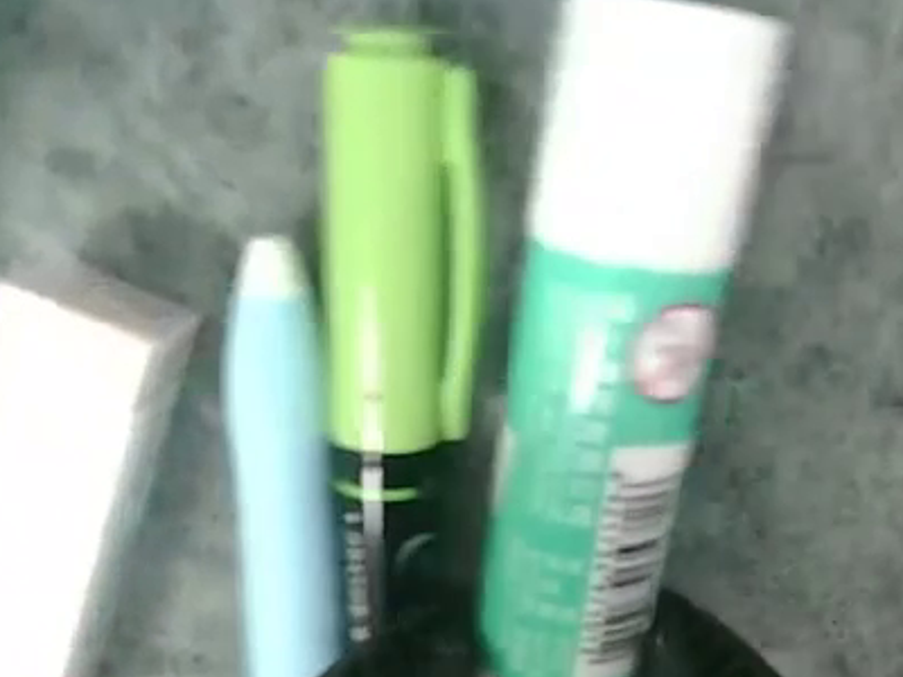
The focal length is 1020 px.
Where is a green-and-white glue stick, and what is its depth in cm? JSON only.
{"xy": [615, 400], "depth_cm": 10.2}
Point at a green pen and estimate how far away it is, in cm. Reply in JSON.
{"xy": [393, 265], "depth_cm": 10.2}
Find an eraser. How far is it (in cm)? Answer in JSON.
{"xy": [28, 538], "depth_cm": 10.8}
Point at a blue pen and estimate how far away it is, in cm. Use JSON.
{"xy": [281, 493], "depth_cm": 11.1}
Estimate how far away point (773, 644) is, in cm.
12.7
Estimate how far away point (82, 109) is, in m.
0.106
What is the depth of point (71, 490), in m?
0.107
